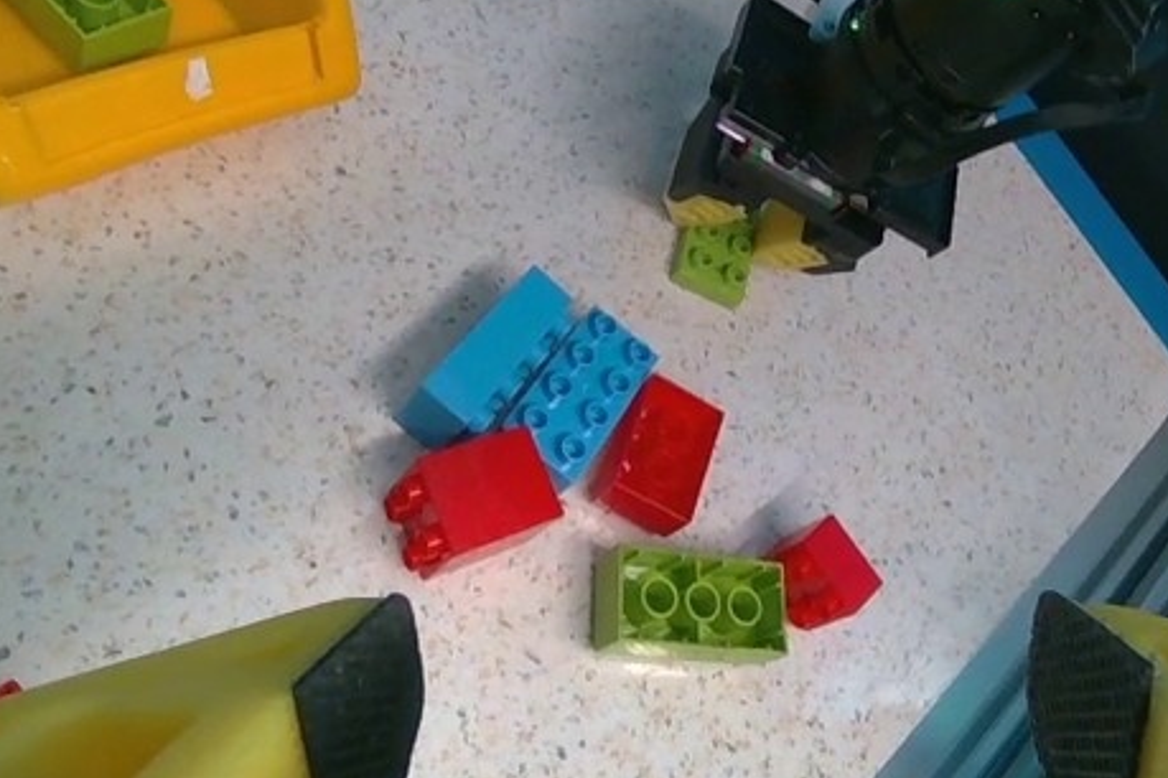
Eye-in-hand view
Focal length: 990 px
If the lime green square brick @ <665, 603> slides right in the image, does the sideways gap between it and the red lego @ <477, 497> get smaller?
no
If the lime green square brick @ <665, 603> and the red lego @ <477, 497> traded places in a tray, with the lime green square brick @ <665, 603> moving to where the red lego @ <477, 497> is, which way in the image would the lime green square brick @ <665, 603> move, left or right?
left
